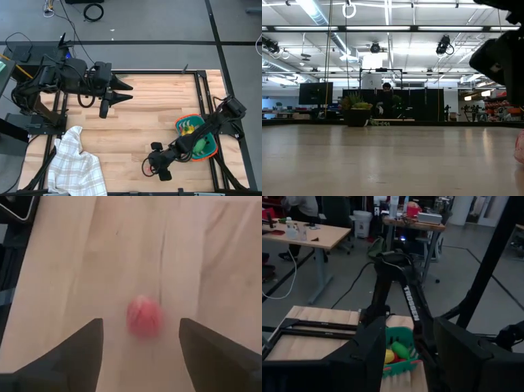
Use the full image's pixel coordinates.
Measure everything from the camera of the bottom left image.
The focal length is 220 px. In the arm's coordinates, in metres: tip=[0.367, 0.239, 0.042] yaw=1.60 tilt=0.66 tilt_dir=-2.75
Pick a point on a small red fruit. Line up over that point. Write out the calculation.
Small red fruit: at (144, 310)
Spot straight below the gripper: (156, 330)
Offset right in the picture ≈ -0.007 m
Offset up in the picture ≈ 0.012 m
Picture right, in the arm's axes = (cos(yaw), sin(yaw)) = (cos(1.60), sin(1.60)) = (-0.029, 1.000)
Picture up, in the arm's axes = (-sin(yaw), cos(yaw)) = (-1.000, -0.029)
Move = offset right × picture right + offset up × picture up = -0.007 × (-0.029, 1.000) + 0.012 × (-1.000, -0.029) = (-0.012, -0.007) m
Target = tip + move = (0.367, 0.239) + (-0.012, -0.007) = (0.355, 0.232) m
Length of the move = √((-0.012)² + (-0.007)²) = 0.014 m
Lined up before the move (within 0.02 m)? 0.014 < 0.02, so yes
